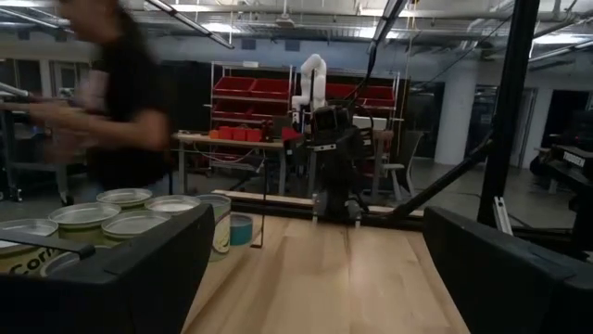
<question>whether pixel <414, 120> is farther from the viewer than pixel <506, 293>
Write 1 for yes and 0 for no.</question>
<answer>1</answer>
<question>How far from the camera would you say pixel <241, 113> is (m)? Just the number.</question>
<answer>3.90</answer>
<question>Please compute the straight-line distance between pixel <414, 120> and pixel <437, 218>. Measure in m. Just the number.</question>
<answer>5.41</answer>
<question>What's the depth to pixel <35, 23> (m)? Just the number.</question>
<answer>4.63</answer>
